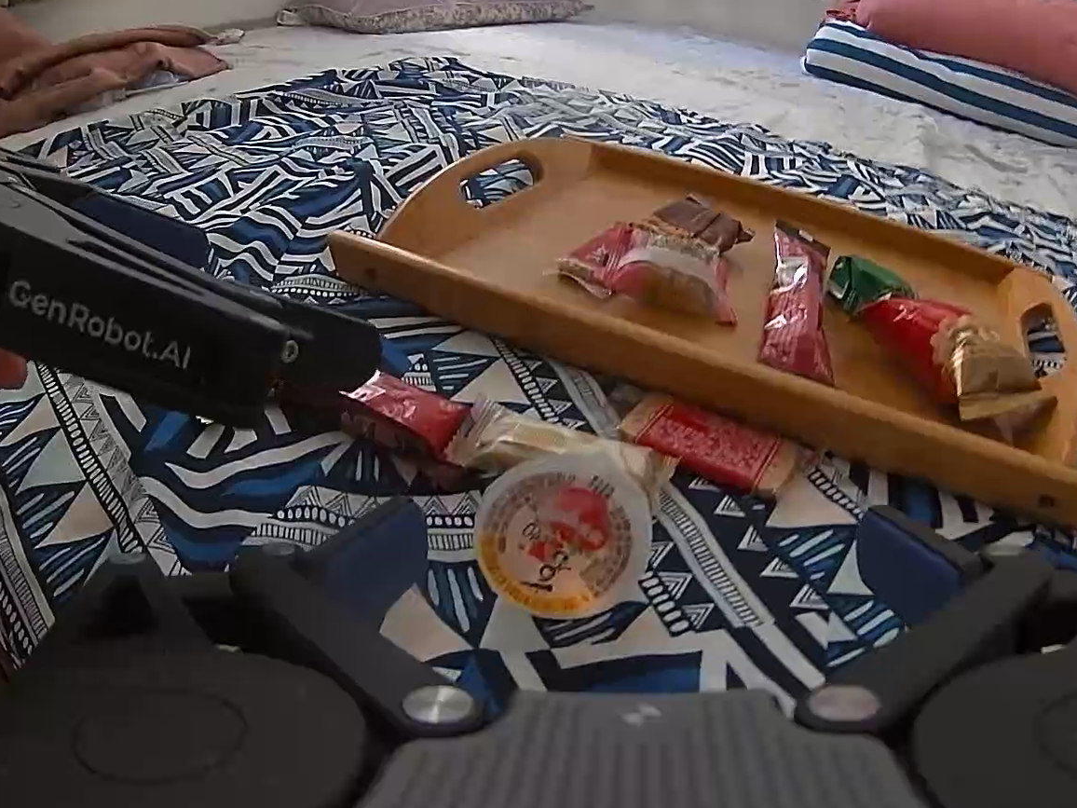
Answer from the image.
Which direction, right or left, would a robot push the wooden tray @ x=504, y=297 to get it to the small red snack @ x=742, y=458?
right

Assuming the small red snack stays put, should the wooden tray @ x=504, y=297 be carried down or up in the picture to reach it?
down

